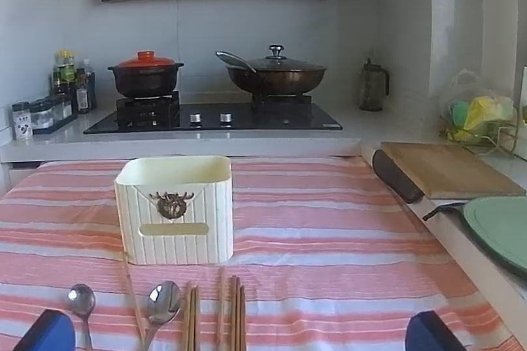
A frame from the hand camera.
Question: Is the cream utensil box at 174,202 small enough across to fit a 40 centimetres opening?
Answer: Yes

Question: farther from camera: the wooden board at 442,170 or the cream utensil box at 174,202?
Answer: The wooden board

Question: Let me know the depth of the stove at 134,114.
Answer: 124.4 centimetres

